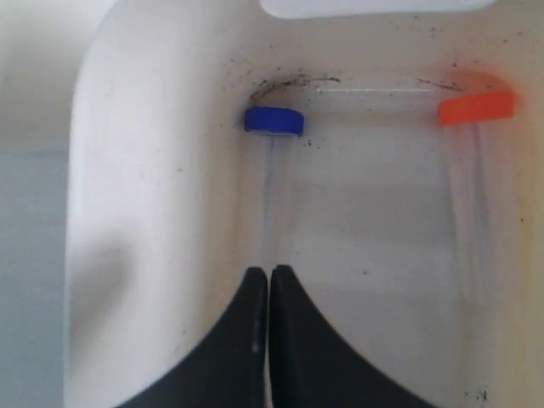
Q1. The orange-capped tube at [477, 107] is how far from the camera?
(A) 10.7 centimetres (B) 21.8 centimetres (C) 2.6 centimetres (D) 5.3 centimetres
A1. (B) 21.8 centimetres

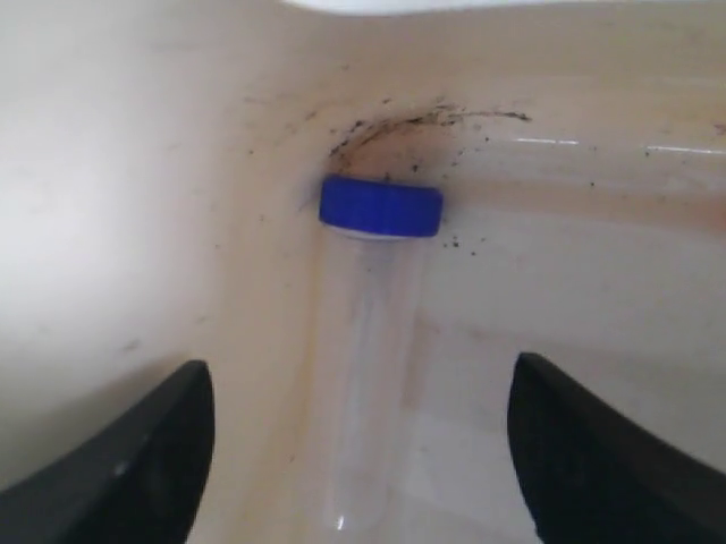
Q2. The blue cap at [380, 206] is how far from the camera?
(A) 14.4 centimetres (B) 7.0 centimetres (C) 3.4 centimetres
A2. (A) 14.4 centimetres

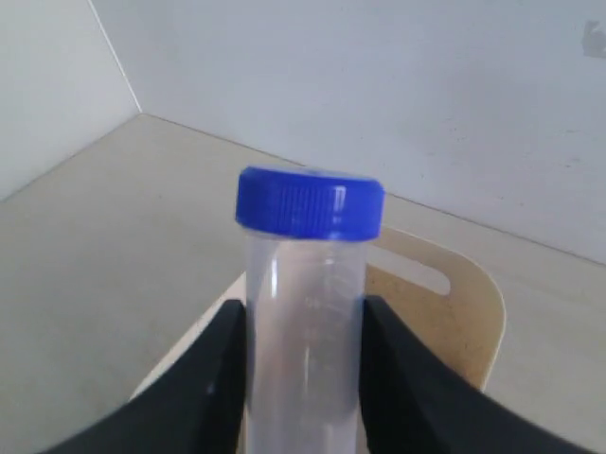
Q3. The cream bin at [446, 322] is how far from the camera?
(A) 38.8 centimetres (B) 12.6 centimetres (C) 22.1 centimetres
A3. (A) 38.8 centimetres

